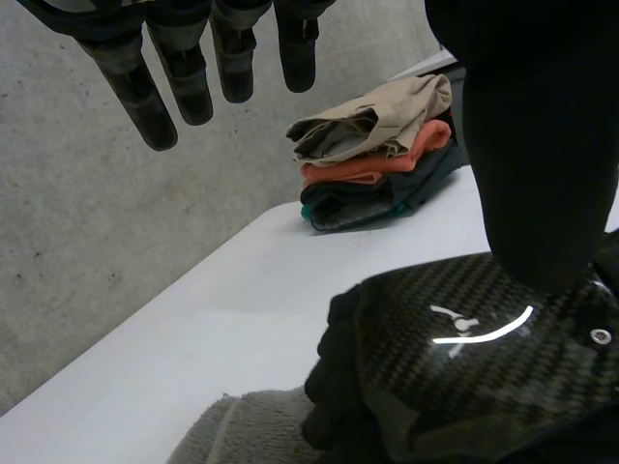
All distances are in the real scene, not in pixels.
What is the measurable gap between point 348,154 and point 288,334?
0.935 feet

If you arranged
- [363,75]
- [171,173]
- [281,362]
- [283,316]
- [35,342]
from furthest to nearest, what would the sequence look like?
[363,75]
[171,173]
[35,342]
[283,316]
[281,362]

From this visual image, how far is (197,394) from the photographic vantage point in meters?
0.386

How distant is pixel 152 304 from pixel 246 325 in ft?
0.962

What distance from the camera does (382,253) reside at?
1.676 feet

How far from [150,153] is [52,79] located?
188 mm

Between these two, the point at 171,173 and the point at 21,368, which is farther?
the point at 171,173

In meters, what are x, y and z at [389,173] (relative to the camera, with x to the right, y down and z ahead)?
(0.116, -0.091, 0.559)

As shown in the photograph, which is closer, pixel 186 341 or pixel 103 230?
pixel 186 341

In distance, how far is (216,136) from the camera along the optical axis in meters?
0.867

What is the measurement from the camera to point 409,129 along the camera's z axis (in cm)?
55.2

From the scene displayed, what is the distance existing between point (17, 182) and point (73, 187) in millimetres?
76

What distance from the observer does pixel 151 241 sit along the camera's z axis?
715 millimetres

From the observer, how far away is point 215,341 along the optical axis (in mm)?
467

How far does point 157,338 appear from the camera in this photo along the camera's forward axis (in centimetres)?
53.8

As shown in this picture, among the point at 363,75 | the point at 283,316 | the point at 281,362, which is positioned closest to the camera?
the point at 281,362

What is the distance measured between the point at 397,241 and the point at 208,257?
435 mm

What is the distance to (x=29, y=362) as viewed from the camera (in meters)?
0.544

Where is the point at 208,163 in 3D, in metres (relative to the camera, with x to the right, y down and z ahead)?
(-0.226, -0.159, 0.842)

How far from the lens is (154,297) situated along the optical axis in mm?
708

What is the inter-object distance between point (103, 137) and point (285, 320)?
478mm

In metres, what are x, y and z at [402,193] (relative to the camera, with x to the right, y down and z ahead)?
(0.137, -0.062, 0.563)
